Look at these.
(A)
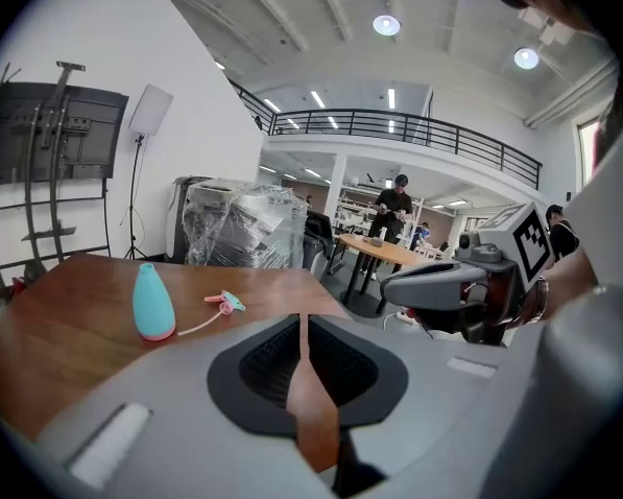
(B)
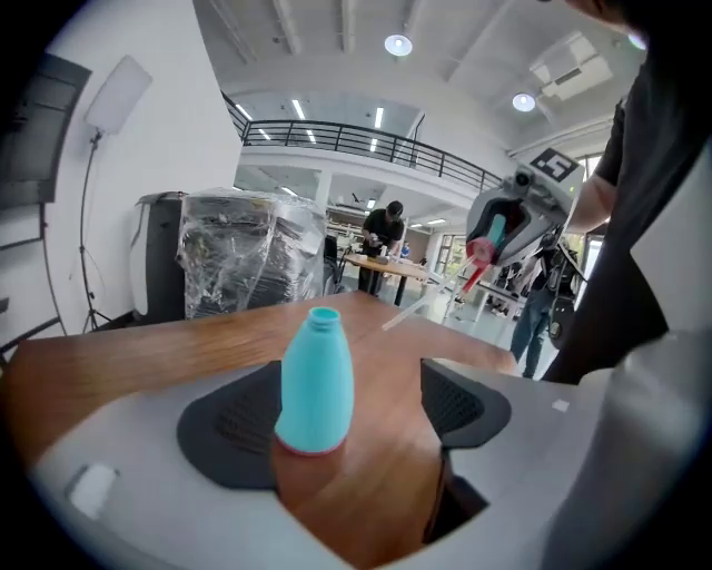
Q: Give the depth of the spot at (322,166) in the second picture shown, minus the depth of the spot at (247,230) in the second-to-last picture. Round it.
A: 267 cm
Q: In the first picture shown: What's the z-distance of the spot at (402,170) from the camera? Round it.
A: 333 cm
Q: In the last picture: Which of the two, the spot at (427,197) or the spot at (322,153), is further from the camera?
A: the spot at (427,197)
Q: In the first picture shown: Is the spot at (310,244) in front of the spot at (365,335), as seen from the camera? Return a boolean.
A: false
